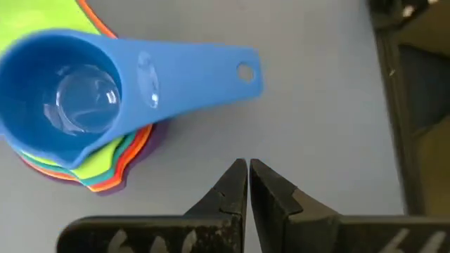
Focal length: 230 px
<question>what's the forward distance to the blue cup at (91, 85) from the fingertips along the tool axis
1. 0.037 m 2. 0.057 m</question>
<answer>1</answer>
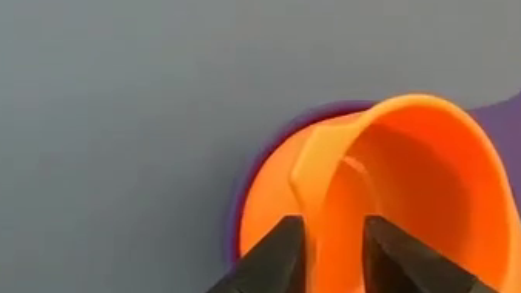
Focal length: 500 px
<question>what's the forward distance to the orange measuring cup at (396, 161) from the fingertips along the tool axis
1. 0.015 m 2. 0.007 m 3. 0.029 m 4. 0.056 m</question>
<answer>4</answer>
